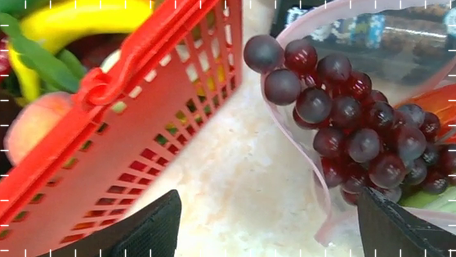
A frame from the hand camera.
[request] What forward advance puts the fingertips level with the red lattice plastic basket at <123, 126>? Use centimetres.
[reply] approximately 10.1 centimeters
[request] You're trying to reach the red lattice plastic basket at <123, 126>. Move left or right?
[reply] left
